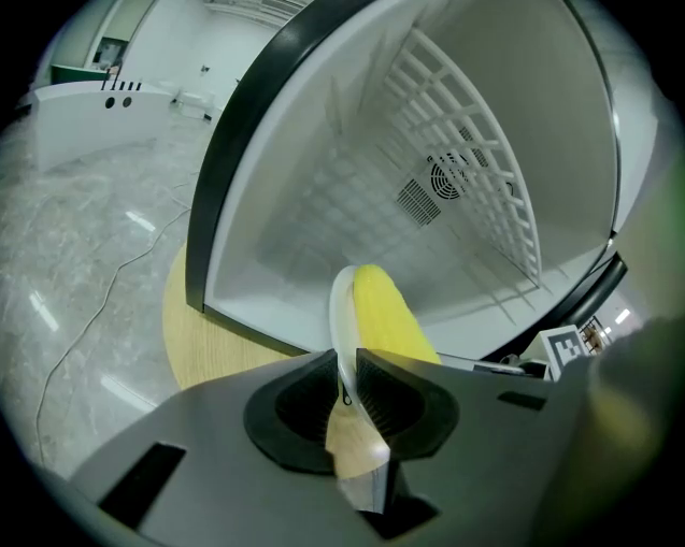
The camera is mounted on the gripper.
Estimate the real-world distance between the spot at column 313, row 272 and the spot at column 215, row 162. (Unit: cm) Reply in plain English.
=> Around 22.0 cm, point to point.
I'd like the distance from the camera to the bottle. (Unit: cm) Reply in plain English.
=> I can't answer that: there isn't a bottle in the photo.
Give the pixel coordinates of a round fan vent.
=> column 441, row 182
